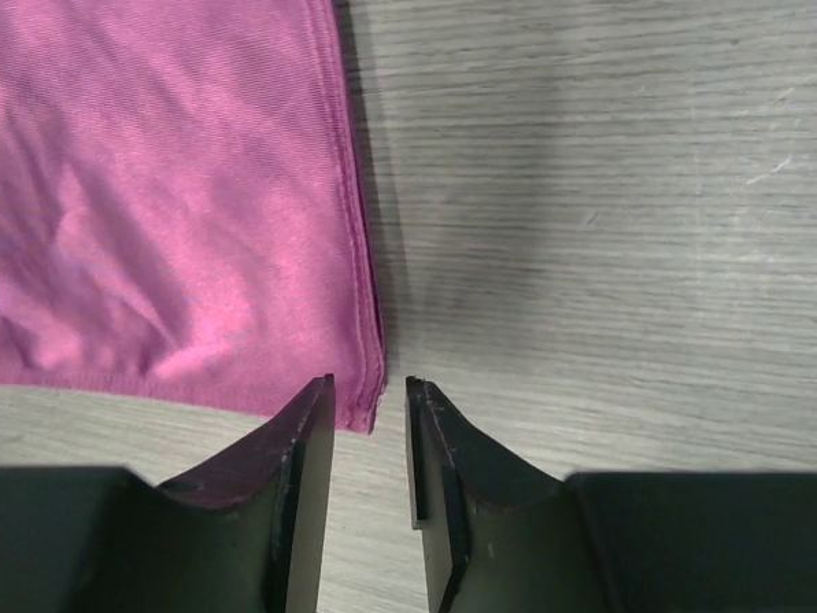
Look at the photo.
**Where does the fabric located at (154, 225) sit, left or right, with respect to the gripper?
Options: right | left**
left

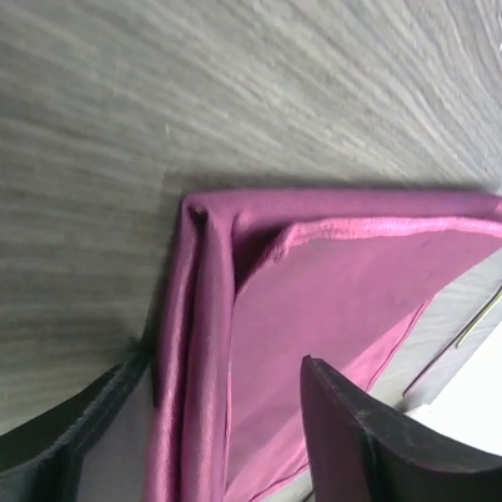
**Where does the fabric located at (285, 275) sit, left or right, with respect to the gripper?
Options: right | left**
right

